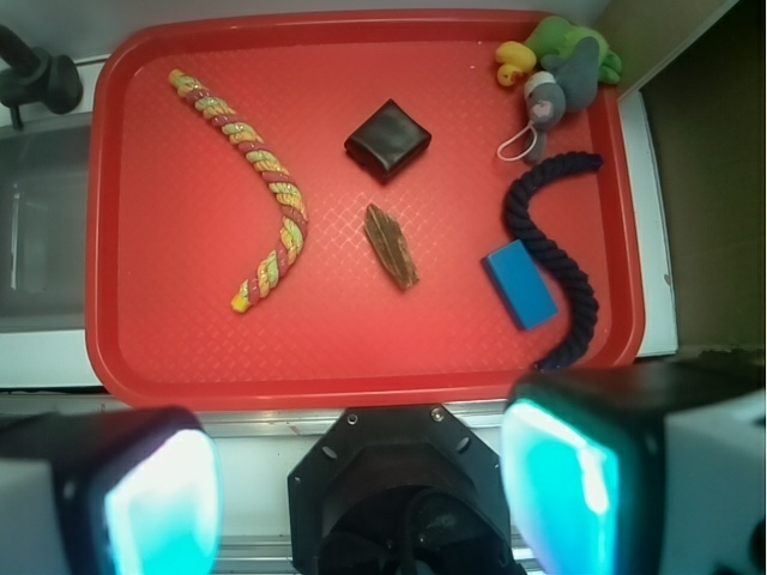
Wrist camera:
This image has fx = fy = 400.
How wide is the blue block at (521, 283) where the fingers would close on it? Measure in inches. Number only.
1.4
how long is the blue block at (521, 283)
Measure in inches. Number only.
2.5
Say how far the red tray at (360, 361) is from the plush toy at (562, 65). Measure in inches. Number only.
10.5
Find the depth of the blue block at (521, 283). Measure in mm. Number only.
285
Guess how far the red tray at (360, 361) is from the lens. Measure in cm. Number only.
28.6
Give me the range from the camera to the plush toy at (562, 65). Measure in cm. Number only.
28.0
